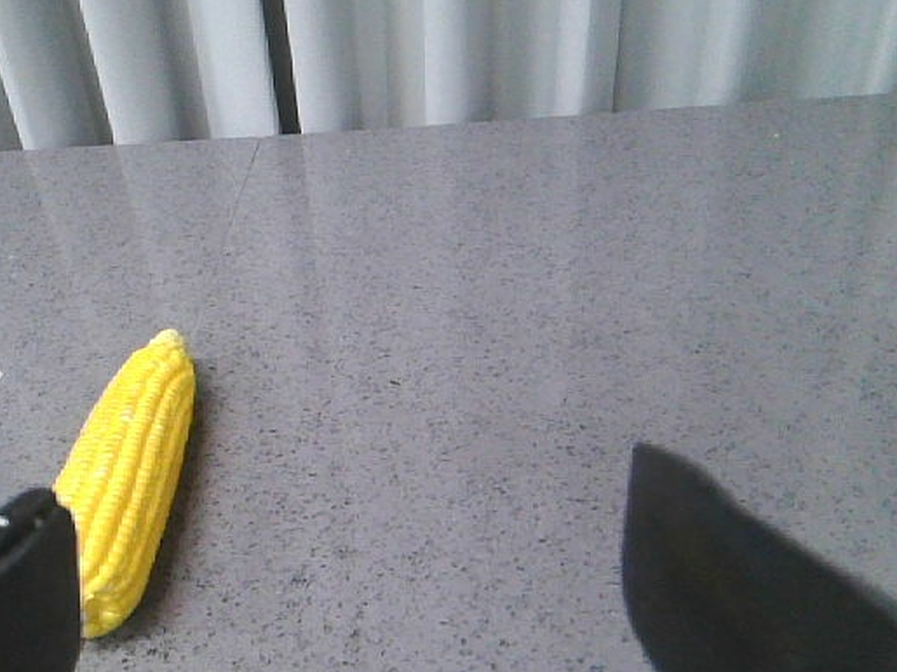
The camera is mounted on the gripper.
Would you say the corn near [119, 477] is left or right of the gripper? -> left
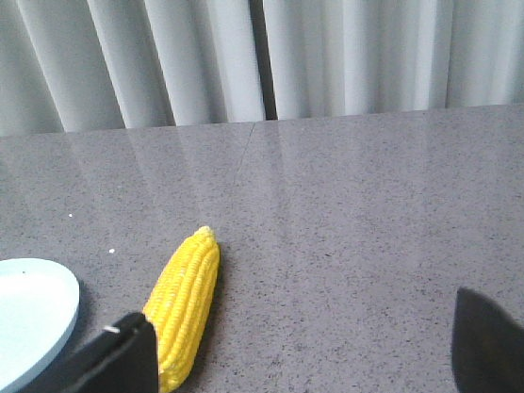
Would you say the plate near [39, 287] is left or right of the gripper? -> left
